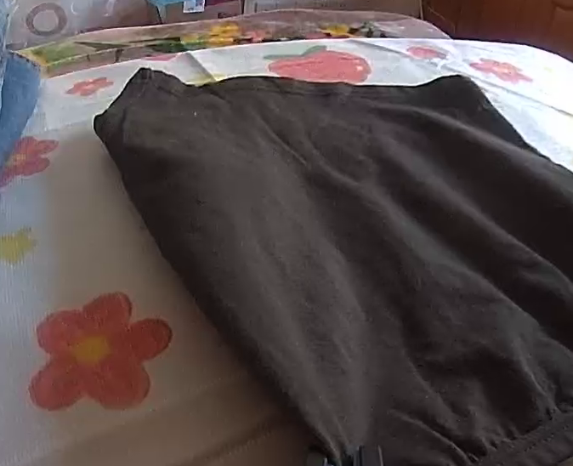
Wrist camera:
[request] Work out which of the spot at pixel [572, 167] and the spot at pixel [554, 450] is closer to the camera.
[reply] The spot at pixel [554, 450]
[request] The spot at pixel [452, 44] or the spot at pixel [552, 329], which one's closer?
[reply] The spot at pixel [552, 329]
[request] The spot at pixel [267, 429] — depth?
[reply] 153 mm
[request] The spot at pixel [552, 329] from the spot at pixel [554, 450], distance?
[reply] 52 mm
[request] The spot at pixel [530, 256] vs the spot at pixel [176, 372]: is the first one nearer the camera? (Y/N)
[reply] N
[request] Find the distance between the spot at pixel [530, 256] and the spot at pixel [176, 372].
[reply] 144 mm
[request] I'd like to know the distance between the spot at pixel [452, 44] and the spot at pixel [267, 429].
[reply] 417 mm
